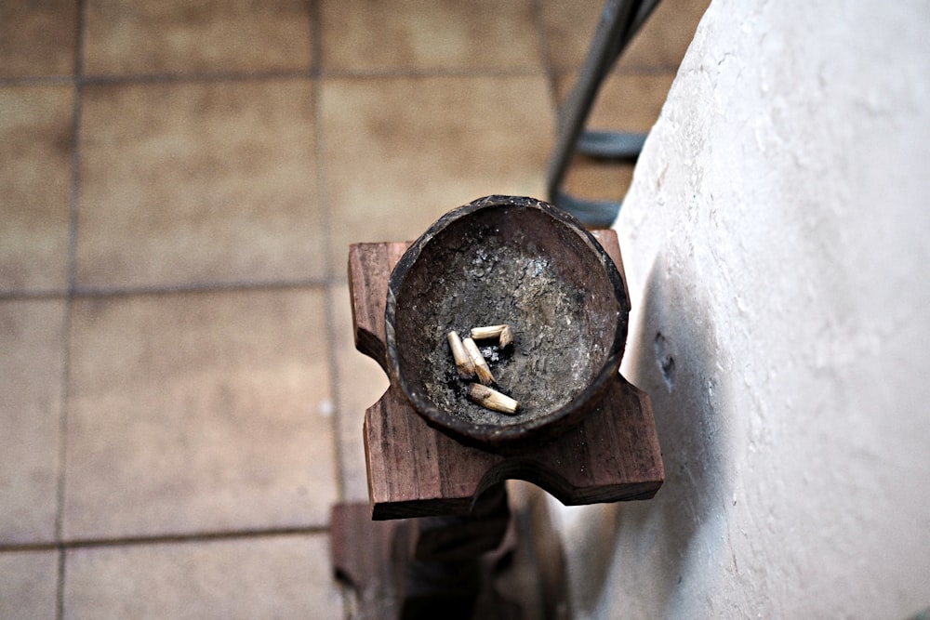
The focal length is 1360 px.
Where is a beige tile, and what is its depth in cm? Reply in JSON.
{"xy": [198, 415], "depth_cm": 133.3}
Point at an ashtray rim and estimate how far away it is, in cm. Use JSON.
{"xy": [523, 426], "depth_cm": 76.4}
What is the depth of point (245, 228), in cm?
144.8
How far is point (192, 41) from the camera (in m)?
1.561
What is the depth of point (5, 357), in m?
1.344
